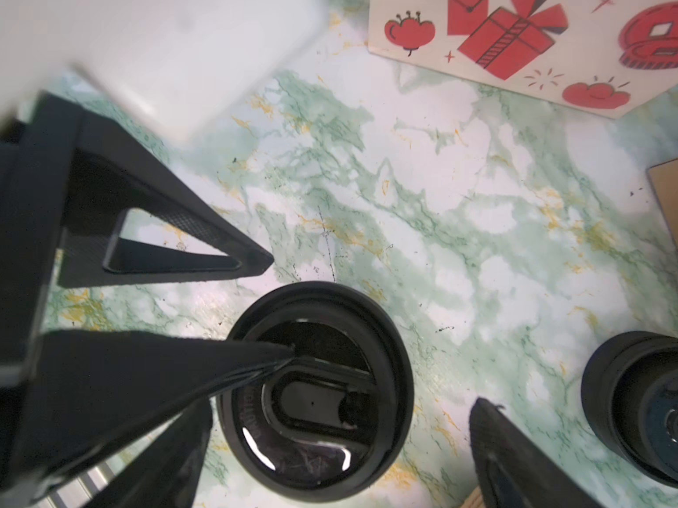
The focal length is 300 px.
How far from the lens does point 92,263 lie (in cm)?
10.9

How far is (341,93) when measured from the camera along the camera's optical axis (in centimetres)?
25.0

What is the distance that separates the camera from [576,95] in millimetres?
222

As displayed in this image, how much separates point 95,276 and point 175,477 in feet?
0.258

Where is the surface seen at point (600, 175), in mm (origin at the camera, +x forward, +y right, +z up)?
(231, 207, 59)

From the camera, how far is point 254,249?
0.128 m

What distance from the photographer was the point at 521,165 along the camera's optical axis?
23.6 centimetres

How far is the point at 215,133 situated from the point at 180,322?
0.157m

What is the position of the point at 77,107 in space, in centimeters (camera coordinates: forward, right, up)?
(8.1, -7.3, 3.8)

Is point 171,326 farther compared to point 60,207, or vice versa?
point 171,326

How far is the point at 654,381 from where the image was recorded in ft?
0.608

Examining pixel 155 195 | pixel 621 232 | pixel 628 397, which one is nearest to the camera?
pixel 155 195

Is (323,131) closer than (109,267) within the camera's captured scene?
No

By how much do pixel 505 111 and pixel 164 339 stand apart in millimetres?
277

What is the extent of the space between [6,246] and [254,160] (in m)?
0.209

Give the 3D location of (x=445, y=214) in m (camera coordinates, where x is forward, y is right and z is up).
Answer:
(0.239, 0.087, 0.031)

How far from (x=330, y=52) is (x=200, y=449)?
276 millimetres

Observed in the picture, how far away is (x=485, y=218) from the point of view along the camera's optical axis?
0.776 feet

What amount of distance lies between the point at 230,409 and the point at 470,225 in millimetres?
207

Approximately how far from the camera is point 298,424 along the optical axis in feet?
0.396

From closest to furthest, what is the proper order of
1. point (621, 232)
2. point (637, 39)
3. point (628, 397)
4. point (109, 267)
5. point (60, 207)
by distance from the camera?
point (60, 207), point (109, 267), point (637, 39), point (628, 397), point (621, 232)

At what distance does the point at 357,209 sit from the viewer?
0.803 ft

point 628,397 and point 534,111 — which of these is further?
point 534,111
